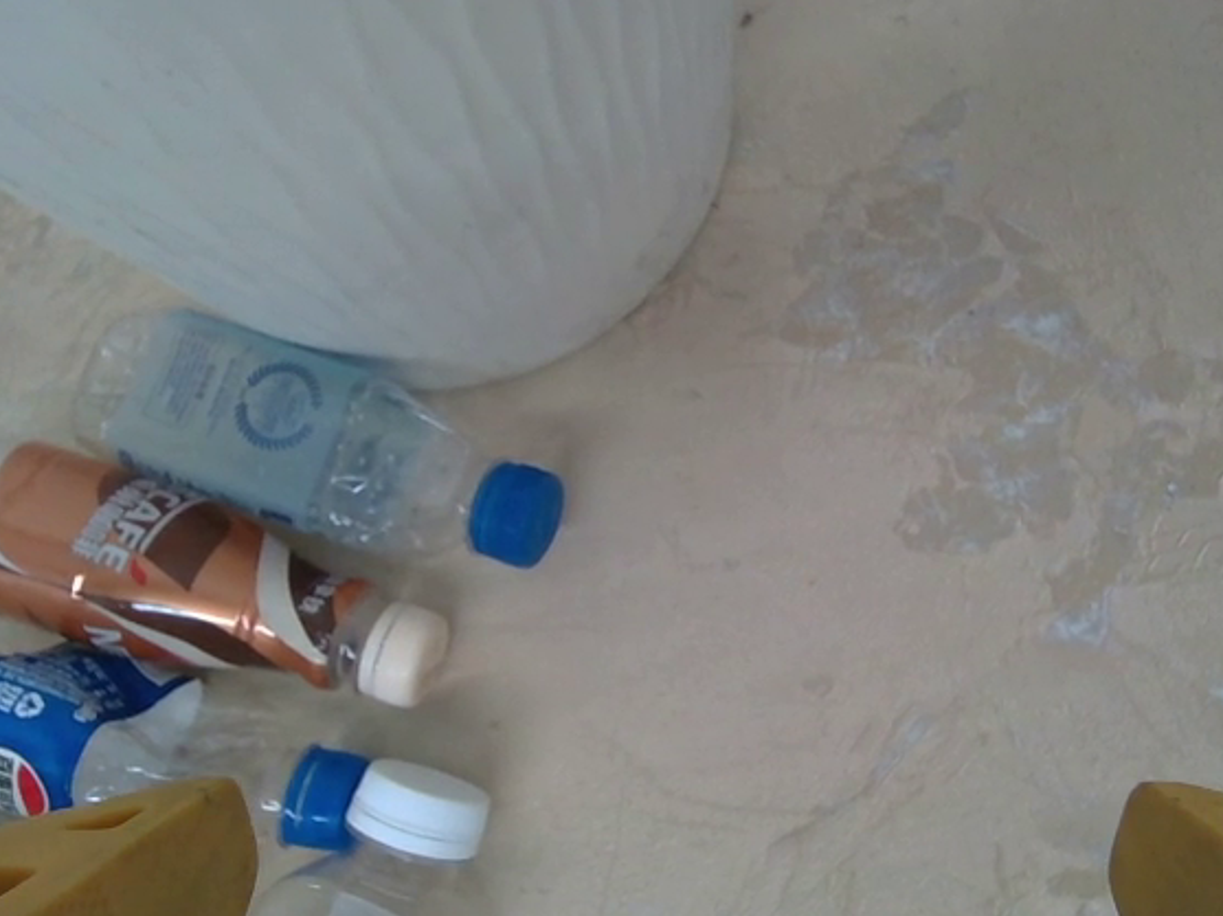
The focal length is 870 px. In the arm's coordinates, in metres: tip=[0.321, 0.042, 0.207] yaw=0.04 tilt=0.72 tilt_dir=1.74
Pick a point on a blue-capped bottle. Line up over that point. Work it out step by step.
Blue-capped bottle: at (273, 427)
Where the gripper would land: (754, 762)
Offset right in the picture: about -0.143 m
Offset up in the picture: about 0.100 m
Picture right, in the arm's axes = (cos(yaw), sin(yaw)) = (cos(0.04), sin(0.04)) = (0.999, 0.040)
Picture up, in the arm's axes = (-sin(yaw), cos(yaw)) = (-0.040, 0.999)
Move = offset right * picture right + offset up * picture up = -0.143 * (0.999, 0.040) + 0.100 * (-0.040, 0.999) = (-0.147, 0.094) m
Target = tip + move = (0.321, 0.042) + (-0.147, 0.094) = (0.174, 0.136) m
Length of the move = sqrt((-0.147)^2 + 0.094^2) = 0.174 m
Lined up before the move (within 0.02 m)? 0.174 >= 0.02, so no
